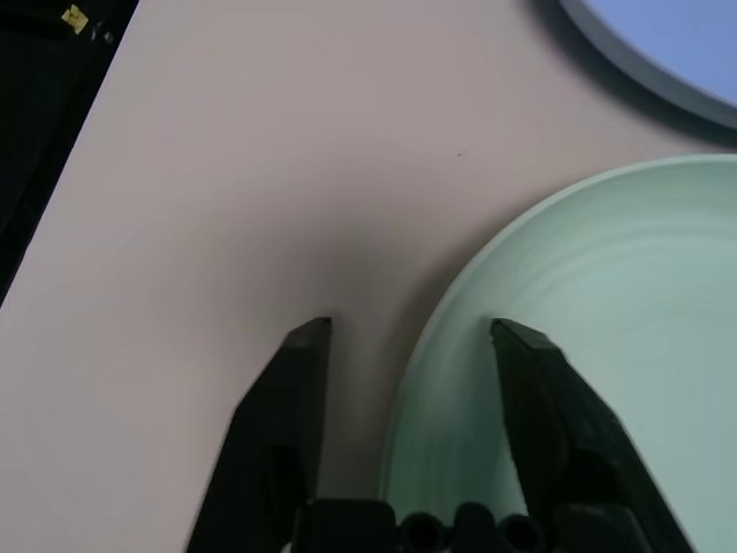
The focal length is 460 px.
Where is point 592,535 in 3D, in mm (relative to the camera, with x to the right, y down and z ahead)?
(28, 32, 56)

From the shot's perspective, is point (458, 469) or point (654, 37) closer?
point (458, 469)

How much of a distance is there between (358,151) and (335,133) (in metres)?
0.01

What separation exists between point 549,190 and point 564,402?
0.09 meters

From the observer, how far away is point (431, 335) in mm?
122

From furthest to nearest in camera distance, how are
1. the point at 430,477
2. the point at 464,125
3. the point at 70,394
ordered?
the point at 464,125
the point at 70,394
the point at 430,477

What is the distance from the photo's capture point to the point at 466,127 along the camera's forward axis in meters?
0.16

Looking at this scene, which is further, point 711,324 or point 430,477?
point 711,324

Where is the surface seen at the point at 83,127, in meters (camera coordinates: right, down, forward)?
(-0.102, -0.055, 0.162)

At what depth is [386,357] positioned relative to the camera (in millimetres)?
139

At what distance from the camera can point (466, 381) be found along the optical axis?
0.403 feet

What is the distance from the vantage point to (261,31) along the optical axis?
0.563 ft

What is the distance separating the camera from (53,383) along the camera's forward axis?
5.49 inches

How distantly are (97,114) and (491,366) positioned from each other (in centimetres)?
16.2

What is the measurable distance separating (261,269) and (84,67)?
0.359 feet

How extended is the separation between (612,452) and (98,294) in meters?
0.15

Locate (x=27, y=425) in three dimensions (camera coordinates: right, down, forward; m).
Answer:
(-0.103, 0.045, 0.136)

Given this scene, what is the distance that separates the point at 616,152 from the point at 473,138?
5.0cm

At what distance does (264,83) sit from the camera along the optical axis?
0.543ft

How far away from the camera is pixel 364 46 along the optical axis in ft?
0.55

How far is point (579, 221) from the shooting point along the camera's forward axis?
0.13 m

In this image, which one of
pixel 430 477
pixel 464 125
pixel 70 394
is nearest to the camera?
pixel 430 477

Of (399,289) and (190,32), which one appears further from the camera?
(190,32)
